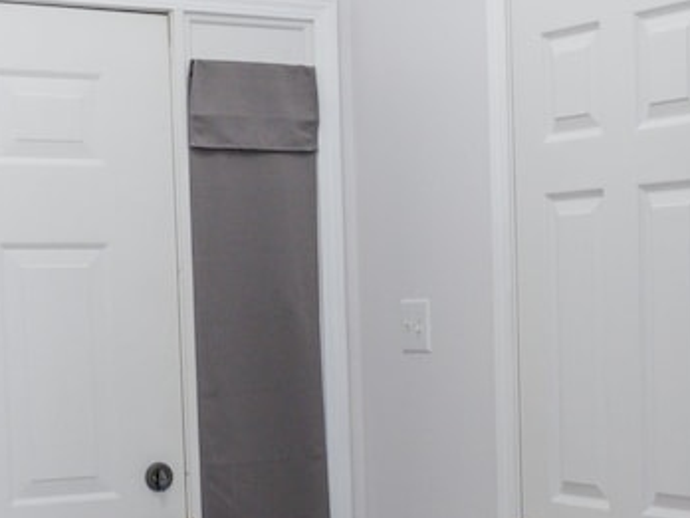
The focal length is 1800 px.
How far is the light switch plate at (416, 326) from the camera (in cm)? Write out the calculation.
Edge pixels: (415, 298), (416, 354)
Real span ≈ 12.4 cm
Span in the image = √((416 − 415)² + (354 − 298)²) = 56 px
Distance = focal length × real span / span in the image = 1800 × 12.4 / 56 = 398.6 cm
